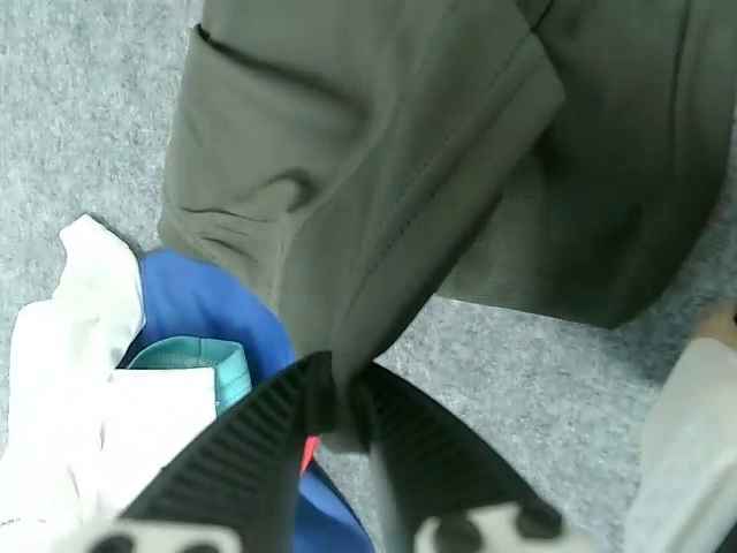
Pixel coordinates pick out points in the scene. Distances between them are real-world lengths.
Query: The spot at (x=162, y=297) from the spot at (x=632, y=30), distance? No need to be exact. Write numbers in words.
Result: twenty-four centimetres
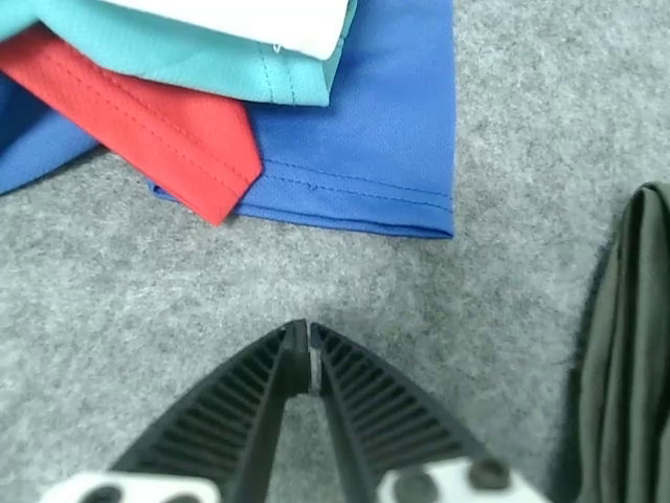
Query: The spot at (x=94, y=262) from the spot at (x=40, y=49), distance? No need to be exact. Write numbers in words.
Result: six centimetres
